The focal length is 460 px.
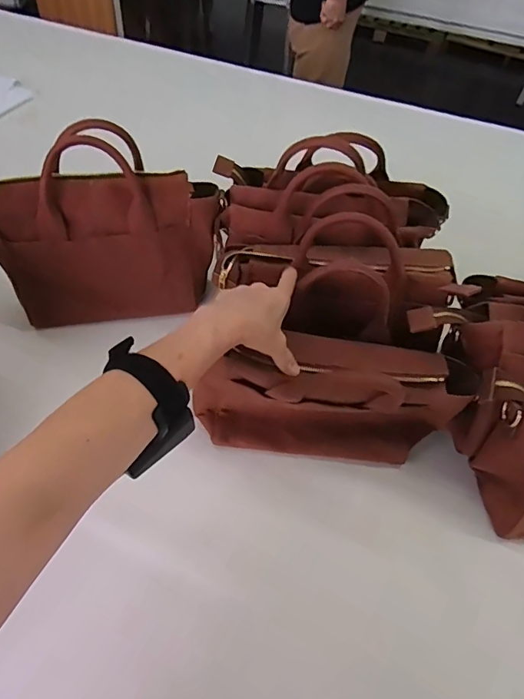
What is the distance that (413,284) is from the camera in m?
0.55

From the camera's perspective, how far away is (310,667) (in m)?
0.44

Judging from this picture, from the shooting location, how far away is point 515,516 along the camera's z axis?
0.50 m

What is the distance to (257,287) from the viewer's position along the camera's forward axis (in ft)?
1.45

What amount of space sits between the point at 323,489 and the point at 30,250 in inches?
17.90

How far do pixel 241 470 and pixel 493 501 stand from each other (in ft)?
0.93

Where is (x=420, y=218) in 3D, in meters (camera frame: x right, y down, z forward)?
(0.205, -0.168, 0.620)

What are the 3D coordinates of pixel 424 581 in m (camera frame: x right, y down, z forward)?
(0.161, 0.230, 0.455)

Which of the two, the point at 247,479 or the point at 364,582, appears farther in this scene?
the point at 247,479

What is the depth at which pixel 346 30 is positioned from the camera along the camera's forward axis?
6.224 feet

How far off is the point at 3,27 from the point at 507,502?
4.484 feet

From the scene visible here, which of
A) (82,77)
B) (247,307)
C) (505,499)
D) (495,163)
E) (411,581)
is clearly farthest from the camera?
(82,77)

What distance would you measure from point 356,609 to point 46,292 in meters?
0.54

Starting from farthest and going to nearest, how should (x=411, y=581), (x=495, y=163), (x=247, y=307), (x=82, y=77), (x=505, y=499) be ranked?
(x=82, y=77), (x=495, y=163), (x=505, y=499), (x=411, y=581), (x=247, y=307)

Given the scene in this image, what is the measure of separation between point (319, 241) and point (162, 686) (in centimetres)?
50.7

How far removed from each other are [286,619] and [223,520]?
4.64 inches

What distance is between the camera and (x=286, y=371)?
0.47 meters

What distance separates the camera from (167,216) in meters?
0.59

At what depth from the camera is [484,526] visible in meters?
0.51

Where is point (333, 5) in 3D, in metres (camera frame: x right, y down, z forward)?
(0.243, -1.173, 1.665)

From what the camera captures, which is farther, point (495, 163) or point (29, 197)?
point (495, 163)

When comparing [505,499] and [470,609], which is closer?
[470,609]

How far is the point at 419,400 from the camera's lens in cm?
50.0
